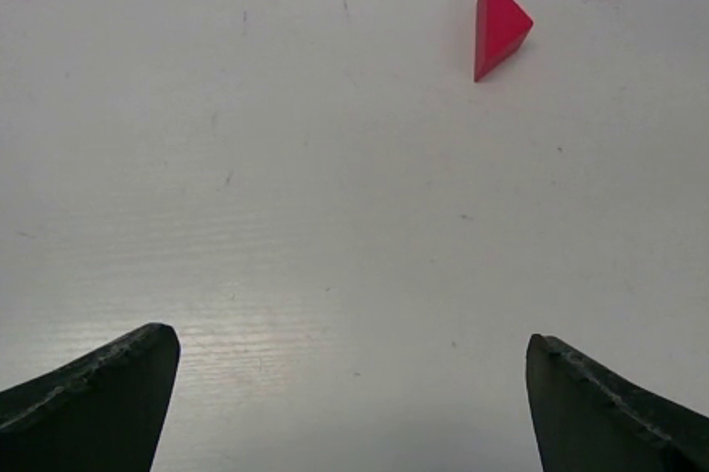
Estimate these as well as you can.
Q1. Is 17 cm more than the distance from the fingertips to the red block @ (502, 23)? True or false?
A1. false

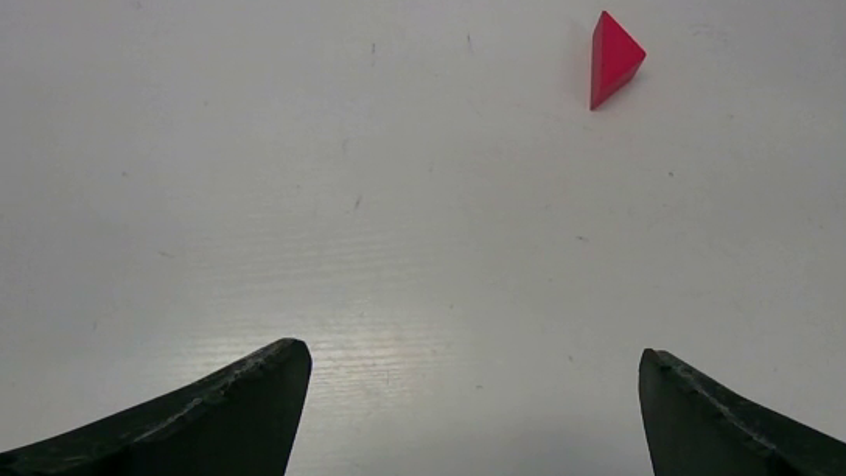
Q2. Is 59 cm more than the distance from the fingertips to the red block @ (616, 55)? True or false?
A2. true

